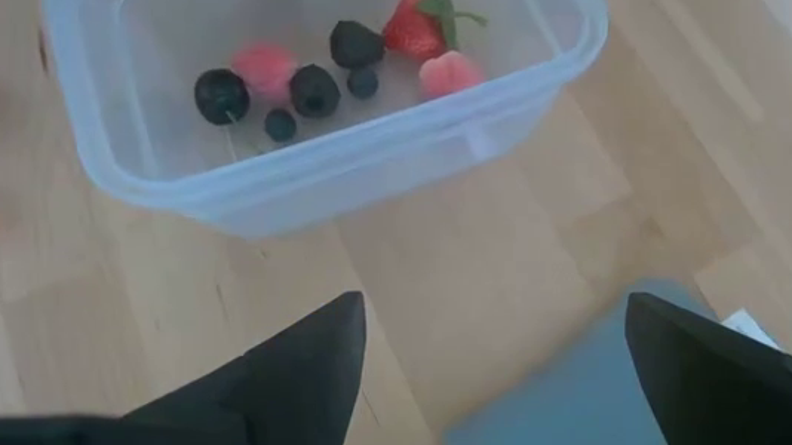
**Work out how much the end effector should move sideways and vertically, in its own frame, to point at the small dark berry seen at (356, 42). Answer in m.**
Left: 0.061 meters, then up: 0.066 meters

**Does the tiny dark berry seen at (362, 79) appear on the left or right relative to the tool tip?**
Left

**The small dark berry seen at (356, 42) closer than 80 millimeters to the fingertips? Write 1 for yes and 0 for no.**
0

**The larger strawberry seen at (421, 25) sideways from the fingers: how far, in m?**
Left: 0.029 meters

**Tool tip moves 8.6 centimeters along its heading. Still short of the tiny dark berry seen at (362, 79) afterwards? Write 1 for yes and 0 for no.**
1

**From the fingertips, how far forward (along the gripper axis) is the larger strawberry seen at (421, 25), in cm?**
About 16.9 centimeters

